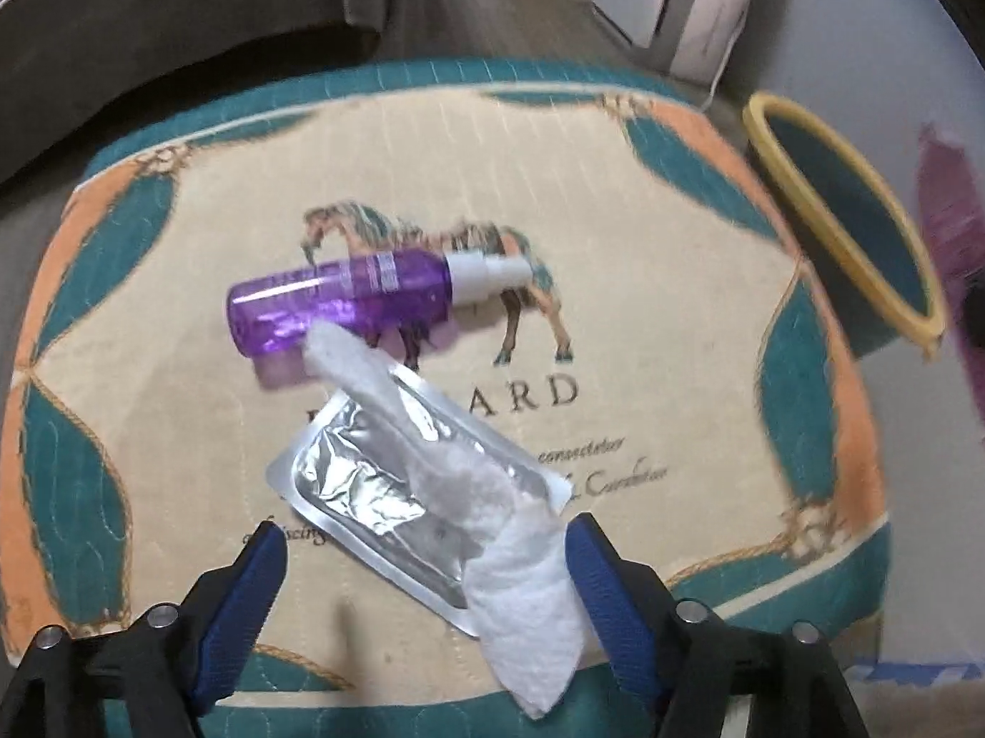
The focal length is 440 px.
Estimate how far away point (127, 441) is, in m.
0.170
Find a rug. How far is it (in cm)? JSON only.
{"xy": [703, 414], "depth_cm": 16.8}
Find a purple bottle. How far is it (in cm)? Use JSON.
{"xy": [369, 295], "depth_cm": 16.2}
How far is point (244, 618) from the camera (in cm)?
8.1
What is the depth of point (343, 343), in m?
0.132
